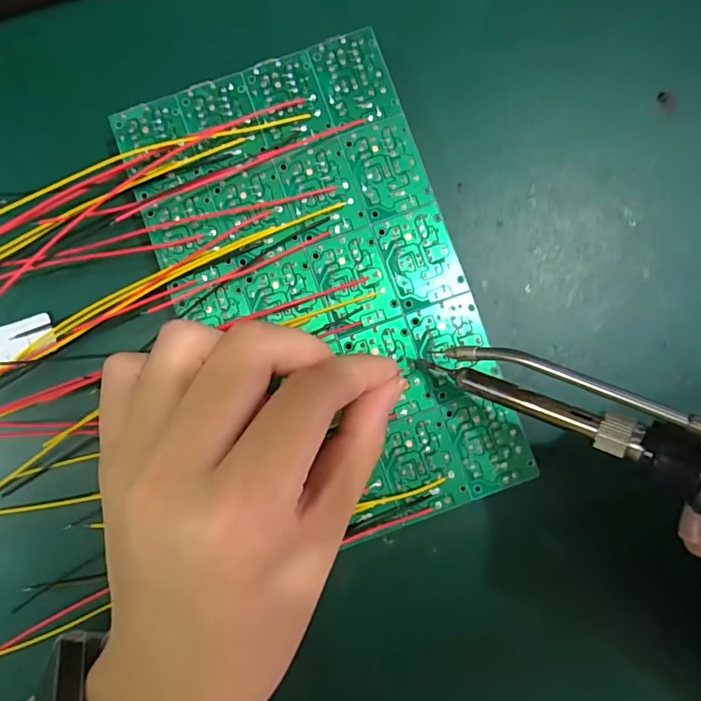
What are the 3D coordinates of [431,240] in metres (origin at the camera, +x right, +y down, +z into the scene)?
(0.029, -0.040, 0.181)

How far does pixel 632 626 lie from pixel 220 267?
0.204 metres

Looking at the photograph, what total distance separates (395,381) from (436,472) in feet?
0.131

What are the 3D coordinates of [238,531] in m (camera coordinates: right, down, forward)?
(-0.026, 0.041, 0.115)

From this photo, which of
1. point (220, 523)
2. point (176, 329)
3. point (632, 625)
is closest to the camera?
point (220, 523)

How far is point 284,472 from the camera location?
4.92 inches

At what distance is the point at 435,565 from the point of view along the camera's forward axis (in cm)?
19.9

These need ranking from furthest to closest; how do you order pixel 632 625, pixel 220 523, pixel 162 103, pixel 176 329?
1. pixel 632 625
2. pixel 162 103
3. pixel 176 329
4. pixel 220 523

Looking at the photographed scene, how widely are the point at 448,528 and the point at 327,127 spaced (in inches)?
6.18

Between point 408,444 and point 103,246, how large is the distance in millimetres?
131

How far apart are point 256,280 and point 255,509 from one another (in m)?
0.088

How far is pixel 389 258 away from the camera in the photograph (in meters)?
0.181

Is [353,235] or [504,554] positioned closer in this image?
[353,235]

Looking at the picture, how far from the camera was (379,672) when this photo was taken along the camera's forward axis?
0.664 ft

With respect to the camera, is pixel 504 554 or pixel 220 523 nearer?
pixel 220 523

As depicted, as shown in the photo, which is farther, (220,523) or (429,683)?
(429,683)

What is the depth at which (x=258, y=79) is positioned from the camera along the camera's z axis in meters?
0.177

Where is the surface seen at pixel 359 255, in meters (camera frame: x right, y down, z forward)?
(0.003, -0.035, 0.180)

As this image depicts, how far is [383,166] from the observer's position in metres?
0.180

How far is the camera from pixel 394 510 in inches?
7.13

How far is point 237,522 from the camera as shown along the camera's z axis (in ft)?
0.378

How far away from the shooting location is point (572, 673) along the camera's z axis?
0.677ft

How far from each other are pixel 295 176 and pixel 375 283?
0.049 meters
